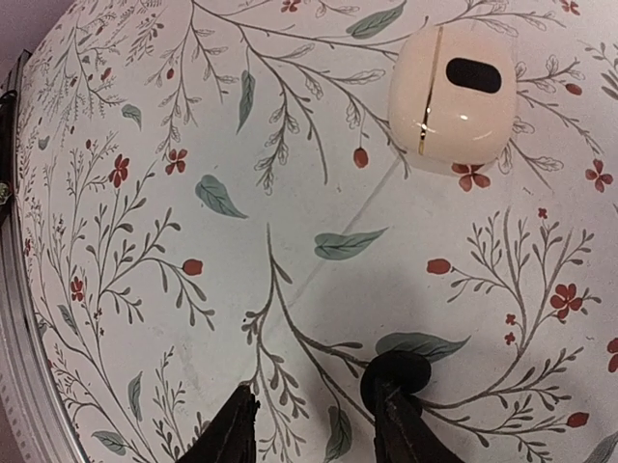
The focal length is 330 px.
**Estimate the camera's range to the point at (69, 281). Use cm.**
16.8 centimeters

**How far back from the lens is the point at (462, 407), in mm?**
95 millimeters

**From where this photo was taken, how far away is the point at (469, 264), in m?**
0.103 meters

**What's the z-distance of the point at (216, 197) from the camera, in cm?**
14.0 centimeters

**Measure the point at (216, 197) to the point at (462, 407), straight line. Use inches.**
5.1 inches

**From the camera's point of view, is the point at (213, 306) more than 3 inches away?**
Yes

